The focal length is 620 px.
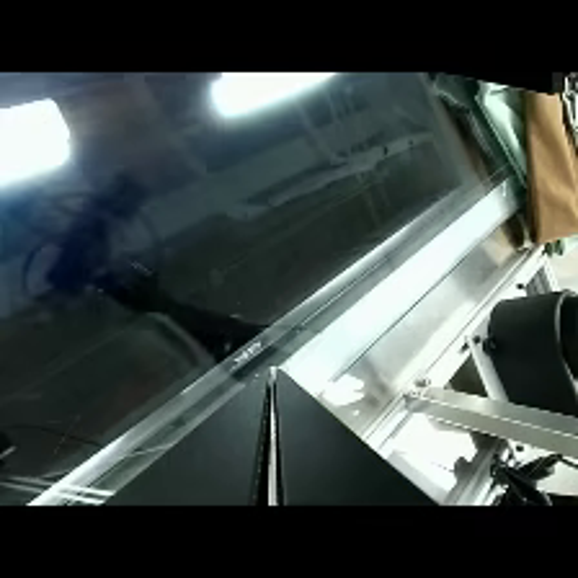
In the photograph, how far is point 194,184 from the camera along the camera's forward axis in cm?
44.5

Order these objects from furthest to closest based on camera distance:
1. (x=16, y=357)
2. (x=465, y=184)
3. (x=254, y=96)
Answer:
1. (x=465, y=184)
2. (x=254, y=96)
3. (x=16, y=357)

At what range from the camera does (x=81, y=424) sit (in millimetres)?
362

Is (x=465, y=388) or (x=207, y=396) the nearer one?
(x=207, y=396)

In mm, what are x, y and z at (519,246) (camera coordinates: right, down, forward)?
(312, -66, 773)

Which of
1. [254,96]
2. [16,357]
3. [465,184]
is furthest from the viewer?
[465,184]

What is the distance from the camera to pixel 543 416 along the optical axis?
1.452 ft

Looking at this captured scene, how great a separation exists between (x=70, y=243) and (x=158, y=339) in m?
0.083

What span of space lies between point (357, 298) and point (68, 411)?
27.5 centimetres

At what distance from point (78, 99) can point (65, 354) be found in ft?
0.526

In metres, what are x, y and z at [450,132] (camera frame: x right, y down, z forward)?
(0.208, -0.192, 0.713)

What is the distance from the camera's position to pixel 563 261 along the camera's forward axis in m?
0.835

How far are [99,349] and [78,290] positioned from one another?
3.8 cm

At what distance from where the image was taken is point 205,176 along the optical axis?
452 millimetres

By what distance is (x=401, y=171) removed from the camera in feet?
2.082

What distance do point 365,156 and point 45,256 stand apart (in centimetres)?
34.2

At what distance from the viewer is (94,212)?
1.267 feet

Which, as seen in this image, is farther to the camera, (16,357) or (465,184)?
(465,184)

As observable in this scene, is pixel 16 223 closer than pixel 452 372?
Yes

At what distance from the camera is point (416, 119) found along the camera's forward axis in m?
0.668

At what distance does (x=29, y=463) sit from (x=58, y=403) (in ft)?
0.115

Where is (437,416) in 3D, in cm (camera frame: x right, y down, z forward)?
(14.1, 9.9, 51.9)

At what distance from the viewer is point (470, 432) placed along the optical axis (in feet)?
1.979
